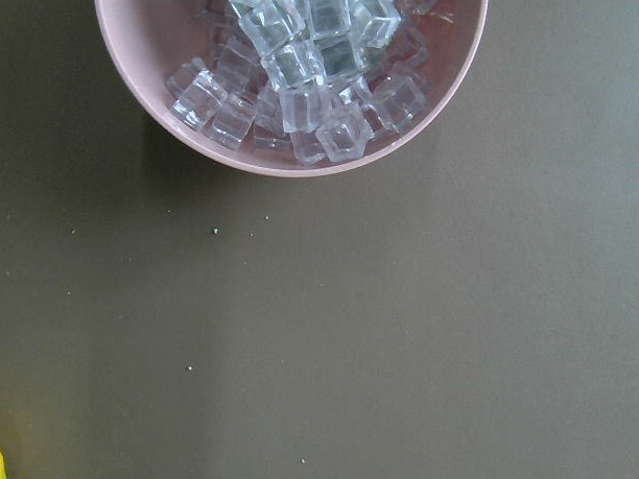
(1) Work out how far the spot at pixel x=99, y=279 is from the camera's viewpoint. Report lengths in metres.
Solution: 0.342 m
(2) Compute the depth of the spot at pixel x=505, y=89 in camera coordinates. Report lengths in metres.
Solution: 0.345 m
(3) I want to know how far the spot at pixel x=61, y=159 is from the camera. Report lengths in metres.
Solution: 0.339 m
